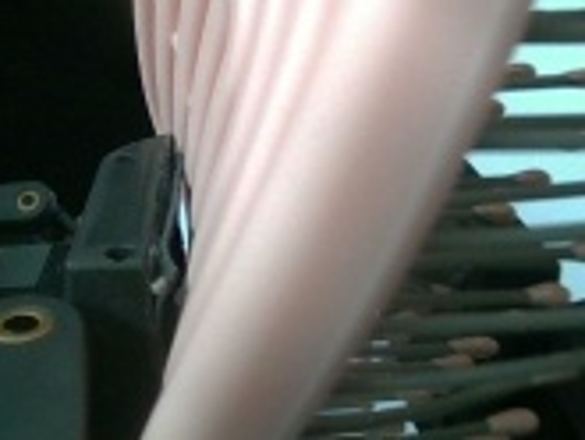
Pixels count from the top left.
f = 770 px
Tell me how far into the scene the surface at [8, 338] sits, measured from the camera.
Estimated at 7.1 cm.
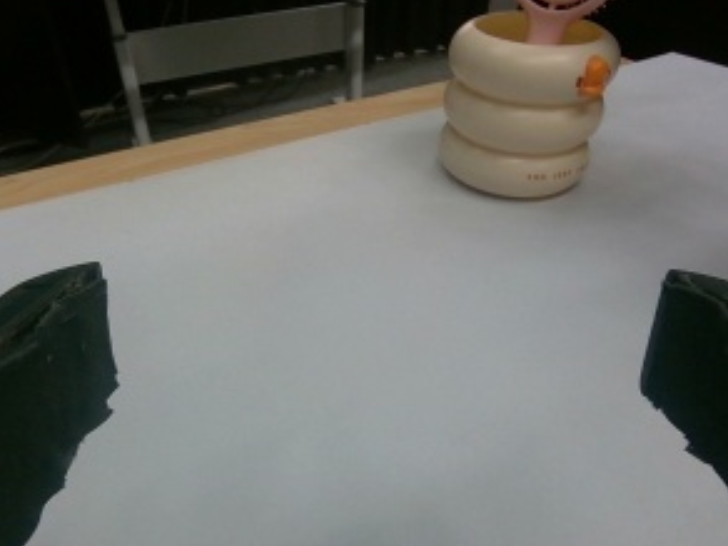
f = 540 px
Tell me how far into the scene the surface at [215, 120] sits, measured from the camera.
Estimated at 195.0 cm.
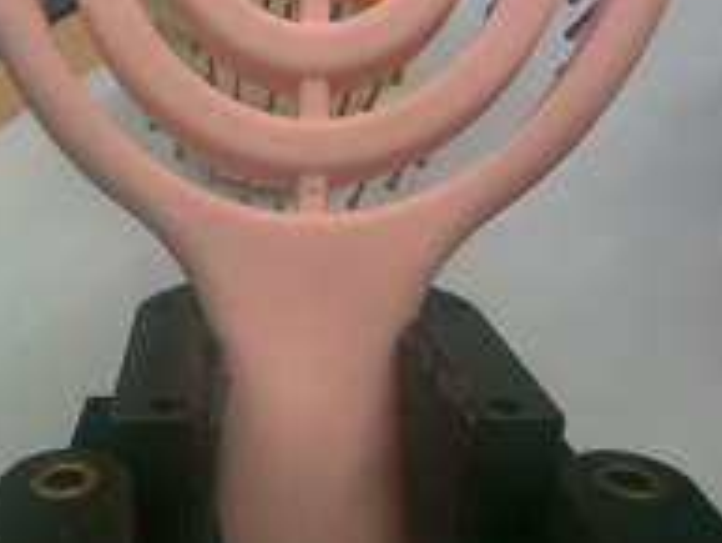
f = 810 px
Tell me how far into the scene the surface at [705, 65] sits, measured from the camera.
Estimated at 36.0 cm.
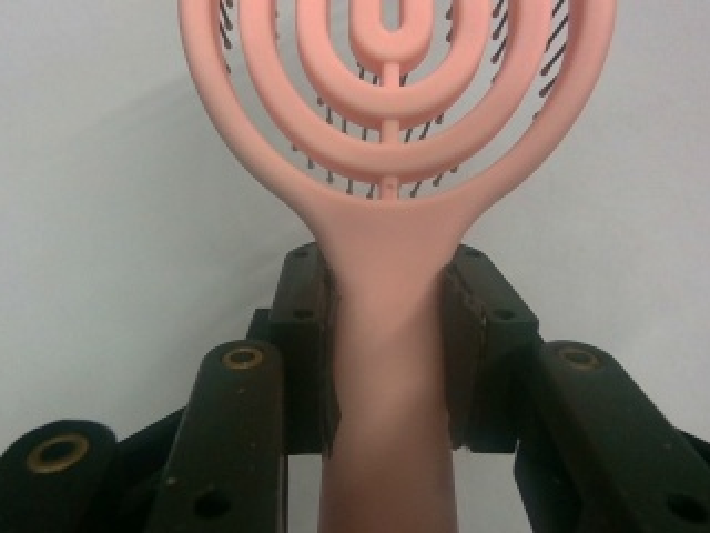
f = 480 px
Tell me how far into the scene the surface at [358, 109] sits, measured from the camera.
Estimated at 8.9 cm.
